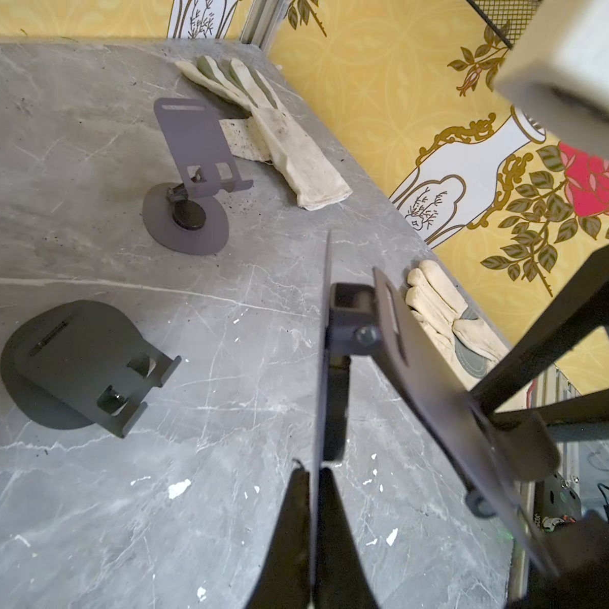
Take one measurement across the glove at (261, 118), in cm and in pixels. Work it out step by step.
Actual size ~ 25.8 cm
Opposite edges: (206, 55), (335, 202)
Size in the image = sqrt((335 - 206)**2 + (202 - 55)**2) = 196 px
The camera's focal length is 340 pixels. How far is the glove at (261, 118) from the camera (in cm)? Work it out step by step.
Depth = focal length * actual size / size in the image = 340 * 25.8 / 196 = 44.8 cm
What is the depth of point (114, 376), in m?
0.23
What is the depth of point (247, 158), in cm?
42.5
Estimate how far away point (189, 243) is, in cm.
32.7
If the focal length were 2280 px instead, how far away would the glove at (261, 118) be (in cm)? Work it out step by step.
Depth = focal length * actual size / size in the image = 2280 * 25.8 / 196 = 300.1 cm
